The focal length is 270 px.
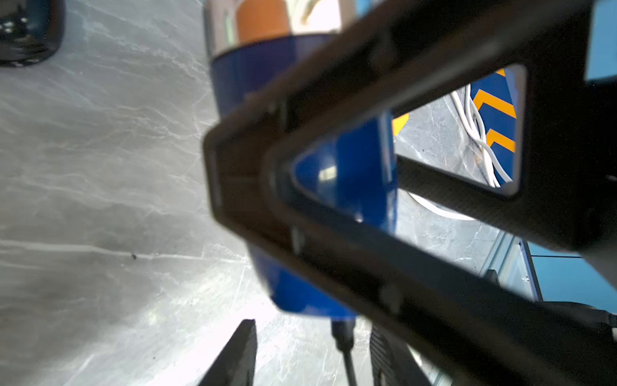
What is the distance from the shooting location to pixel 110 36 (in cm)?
14.5

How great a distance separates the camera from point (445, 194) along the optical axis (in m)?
0.090

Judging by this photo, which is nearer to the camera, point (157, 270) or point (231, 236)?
point (157, 270)

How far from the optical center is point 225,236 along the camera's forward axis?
17.4 centimetres

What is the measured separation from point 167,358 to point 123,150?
10.3 centimetres

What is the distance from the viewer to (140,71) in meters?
0.152

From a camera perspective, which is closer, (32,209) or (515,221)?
(515,221)

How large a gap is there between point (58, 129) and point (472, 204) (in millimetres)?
176

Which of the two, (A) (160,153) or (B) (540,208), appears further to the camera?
(A) (160,153)

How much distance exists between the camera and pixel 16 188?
0.387ft

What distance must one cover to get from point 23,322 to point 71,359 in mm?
24

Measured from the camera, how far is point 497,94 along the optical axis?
551mm

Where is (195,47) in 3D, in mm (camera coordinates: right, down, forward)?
(-72, -88, 174)

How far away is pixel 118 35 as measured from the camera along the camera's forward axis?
14.7cm

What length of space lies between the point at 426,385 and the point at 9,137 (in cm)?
17.6

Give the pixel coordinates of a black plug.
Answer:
(342, 333)

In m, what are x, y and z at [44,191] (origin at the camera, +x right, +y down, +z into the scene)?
(-0.116, -0.001, 0.123)

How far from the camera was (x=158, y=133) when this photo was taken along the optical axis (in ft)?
0.509
